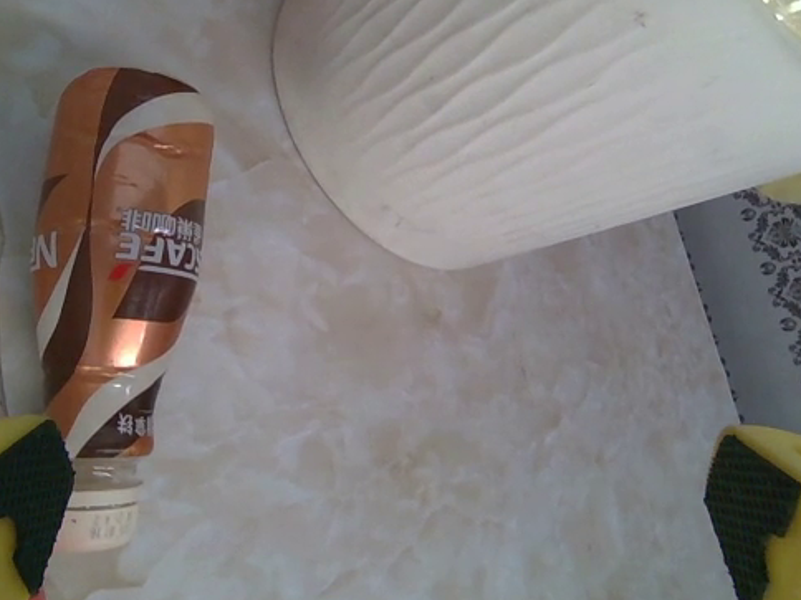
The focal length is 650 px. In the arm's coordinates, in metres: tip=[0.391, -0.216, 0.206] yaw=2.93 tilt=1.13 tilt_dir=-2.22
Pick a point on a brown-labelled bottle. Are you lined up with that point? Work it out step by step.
Brown-labelled bottle: at (118, 240)
Where the gripper would land if it went straight down: (11, 520)
Gap right in the picture ≈ -0.004 m
Gap up in the picture ≈ 0.084 m
Picture right, in the arm's axes = (cos(yaw), sin(yaw)) = (cos(2.93), sin(2.93)) = (-0.978, 0.210)
Picture up, in the arm's axes = (-sin(yaw), cos(yaw)) = (-0.210, -0.978)
Move = gap right · picture right + gap up · picture up = -0.004 · (-0.978, 0.210) + 0.084 · (-0.210, -0.978) = (-0.014, -0.083) m
Target = tip + move = (0.391, -0.216) + (-0.014, -0.083) = (0.377, -0.299) m
Length of the move = √((-0.014)² + (-0.083)²) = 0.084 m
Lined up (within 0.02 m)? 0.084 ≥ 0.02, so no
